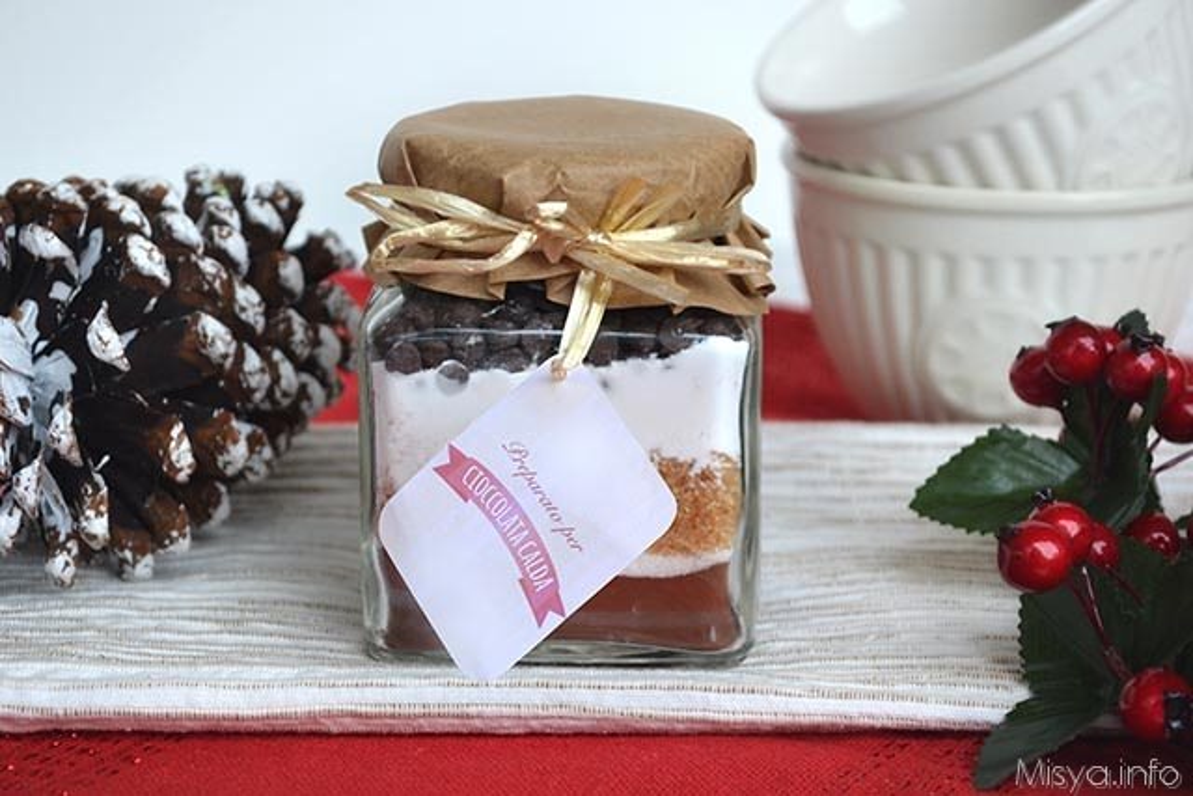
(1) Distance of the white paper gift tag from the lens?
Solution: 48.9 centimetres
(2) How far does the white powder layer near (632,386) lie from the point of view of this shot?
Solution: 48.5 centimetres
(3) Please estimate how far the white powder layer near (632,386) lies from the white paper gift tag near (522,521).
Solution: 3.3 centimetres
(4) Which one is farther, camera-wise: the point at (1083,68) or the chocolate chip layer near (530,332)?
Solution: the point at (1083,68)
(5) Given the point at (302,554) and the point at (692,200), return the one farther from the camera.
Solution: the point at (302,554)
(6) How far away does the gold raffia bow sit from the point where this was shot?
Solution: 48.0 centimetres
(7) How far away from the viewer does the glass jar near (655,403) sit?
Solution: 48.6 centimetres
(8) How much distance lies between the gold raffia bow near (558,243) and the chocolate chip layer near (530,332), point to point?
Solution: 1.8 centimetres
